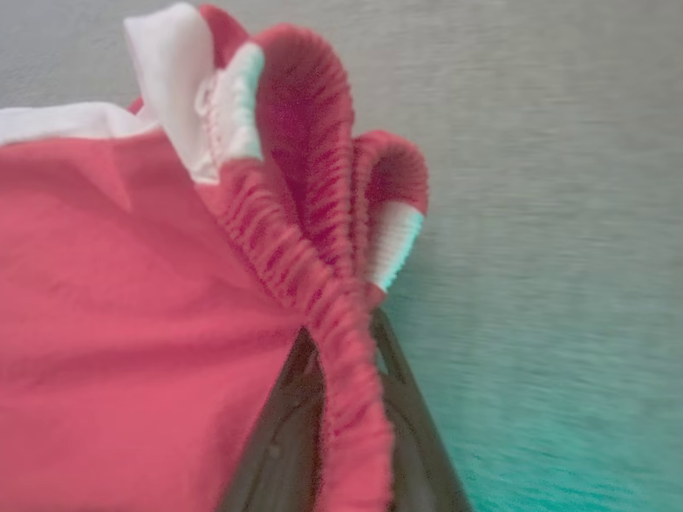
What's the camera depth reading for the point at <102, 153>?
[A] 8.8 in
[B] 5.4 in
[B] 5.4 in

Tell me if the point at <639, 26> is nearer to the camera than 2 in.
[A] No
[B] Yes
[A] No

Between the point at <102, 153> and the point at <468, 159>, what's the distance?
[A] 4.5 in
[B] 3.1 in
[A] 4.5 in

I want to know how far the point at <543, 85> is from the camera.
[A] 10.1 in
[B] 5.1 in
[B] 5.1 in

